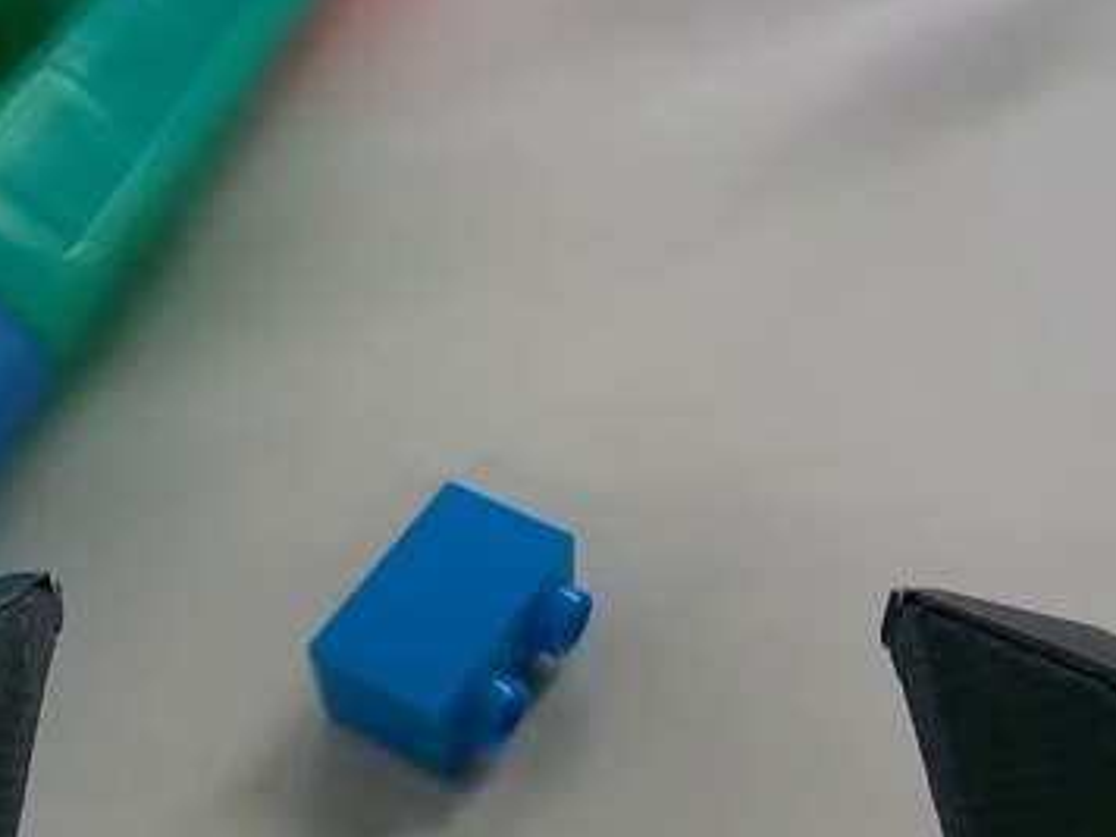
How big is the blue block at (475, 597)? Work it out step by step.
True span: about 3.4 cm
Edges: (374, 741), (533, 516)
Span in pixels = sqrt((533 - 374)^2 + (741 - 516)^2) = 276 px
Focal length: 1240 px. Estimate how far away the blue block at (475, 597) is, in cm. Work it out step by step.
Depth = focal length * true span / span in pixels = 1240 * 3.4 / 276 = 15.3 cm
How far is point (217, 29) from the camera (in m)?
0.212
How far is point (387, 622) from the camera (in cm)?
15.0
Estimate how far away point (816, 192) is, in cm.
20.4
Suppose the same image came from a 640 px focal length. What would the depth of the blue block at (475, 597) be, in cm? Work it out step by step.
Depth = focal length * true span / span in pixels = 640 * 3.4 / 276 = 7.9 cm
